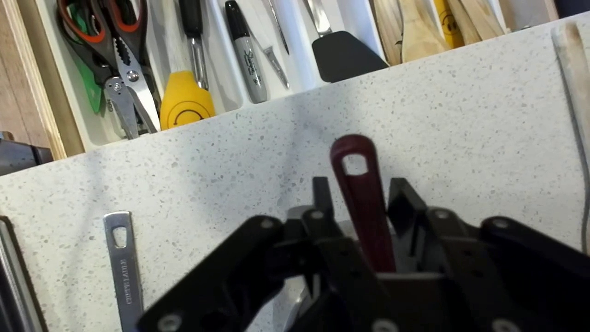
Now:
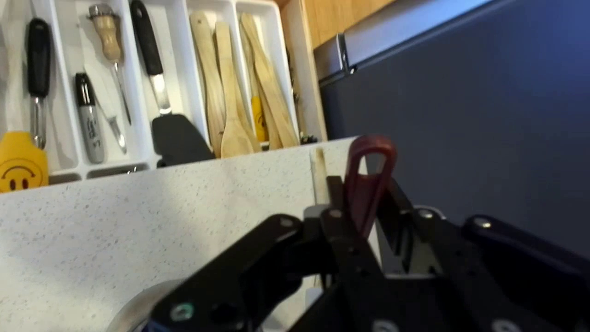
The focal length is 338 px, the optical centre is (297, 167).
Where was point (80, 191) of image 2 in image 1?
[251, 118]
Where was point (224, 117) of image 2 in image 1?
[400, 22]
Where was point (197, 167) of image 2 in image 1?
[388, 74]
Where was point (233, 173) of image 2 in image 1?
[438, 77]
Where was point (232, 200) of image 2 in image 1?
[441, 117]
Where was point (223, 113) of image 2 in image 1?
[397, 16]
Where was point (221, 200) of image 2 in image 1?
[426, 118]
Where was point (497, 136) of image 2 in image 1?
out of view
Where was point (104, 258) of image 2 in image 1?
[291, 203]
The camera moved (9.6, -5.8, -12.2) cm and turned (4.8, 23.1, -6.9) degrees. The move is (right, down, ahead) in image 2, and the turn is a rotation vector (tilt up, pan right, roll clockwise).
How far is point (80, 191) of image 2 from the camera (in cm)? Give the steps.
Same point in image 1: (251, 118)
Lens distortion: small
Corrected for the turn = (251, 118) rotated by (-4.8, -23.1, 6.9) degrees = (103, 127)
Disparity in y = 127 − 191 = -64 px
Pixels from centre = 127 − 167 = -40 px
Depth = (focal length × move down − pixels from centre × move ahead) ÷ disparity = (338 × (-5.8) − (-40) × (-12.2)) ÷ (-64) = (-1960.4 − 488) ÷ (-64) = -2448.4 ÷ (-64) = 38.3 cm
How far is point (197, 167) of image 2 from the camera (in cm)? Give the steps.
Same point in image 1: (388, 74)
Lens distortion: small
Corrected for the turn = (388, 74) rotated by (-4.8, -23.1, 6.9) degrees = (258, 109)
Disparity in x = 258 − 197 = 61 px
Pixels from centre = 258 − 297 = -39 px
Depth = (focal length × move right − pixels from centre × move ahead) ÷ disparity = (338 × 9.6 − (-39) × (-12.2)) ÷ 61 = (3244.8 − 475.8) ÷ 61 = 2769 ÷ 61 = 45.4 cm
